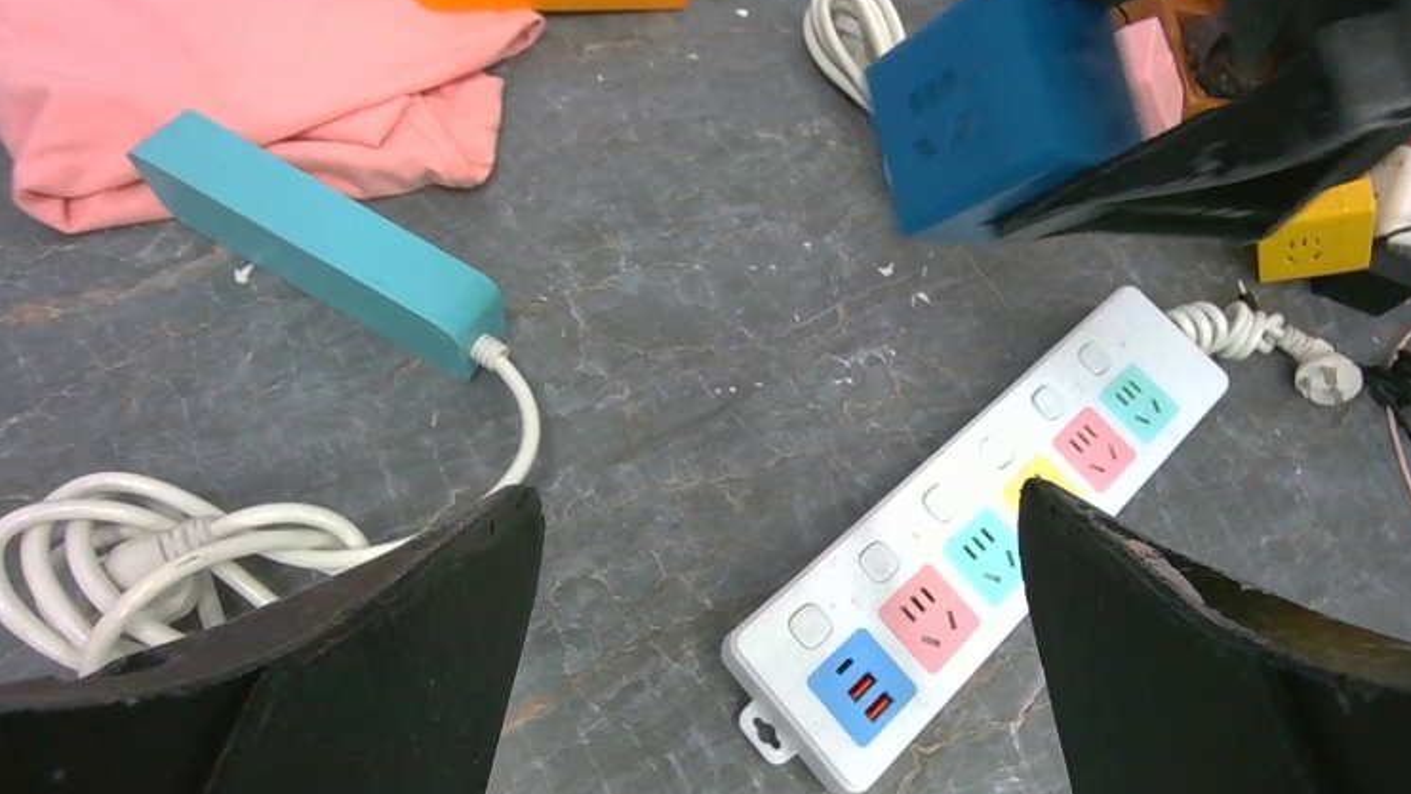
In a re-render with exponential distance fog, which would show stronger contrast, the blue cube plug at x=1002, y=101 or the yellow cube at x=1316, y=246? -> the blue cube plug
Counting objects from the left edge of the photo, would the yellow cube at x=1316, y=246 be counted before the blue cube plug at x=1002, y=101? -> no
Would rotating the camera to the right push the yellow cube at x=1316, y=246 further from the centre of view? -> no
